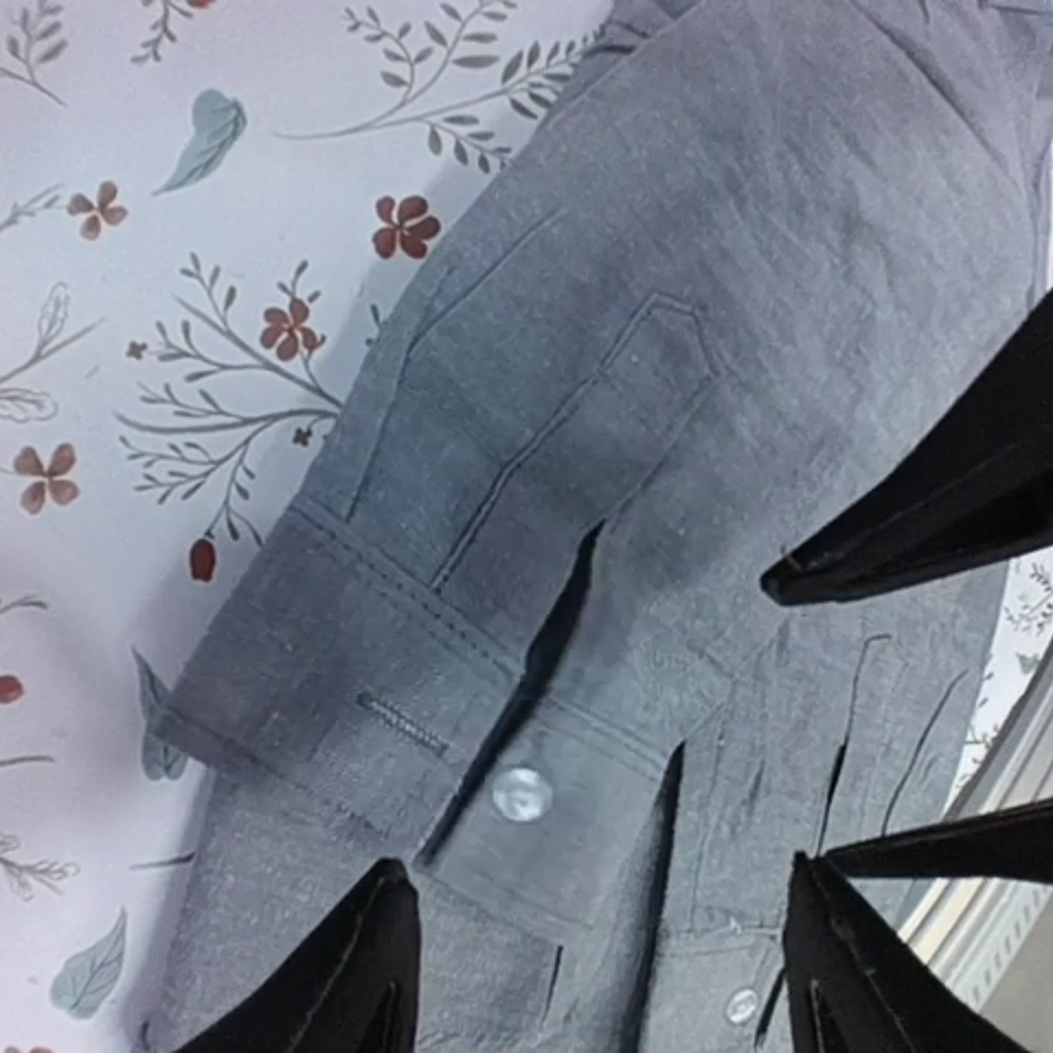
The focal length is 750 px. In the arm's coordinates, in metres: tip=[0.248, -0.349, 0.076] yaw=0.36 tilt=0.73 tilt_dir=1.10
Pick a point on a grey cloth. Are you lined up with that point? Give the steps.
Grey cloth: at (762, 242)
Spot straight below the gripper: (438, 775)
Error right in the image ≈ 0.094 m
Error up in the image ≈ 0.131 m
Image right, in the arm's axes = (cos(yaw), sin(yaw)) = (cos(0.36), sin(0.36)) = (0.936, 0.352)
Image up, in the arm's axes = (-sin(yaw), cos(yaw)) = (-0.352, 0.936)
Move = error right × image right + error up × image up = 0.094 × (0.936, 0.352) + 0.131 × (-0.352, 0.936) = (0.042, 0.156) m
Target = tip + move = (0.248, -0.349) + (0.042, 0.156) = (0.290, -0.193) m
Distance to move = √(0.042² + 0.156²) = 0.162 m
Lined up (within 0.02 m)? 0.162 ≥ 0.02, so no
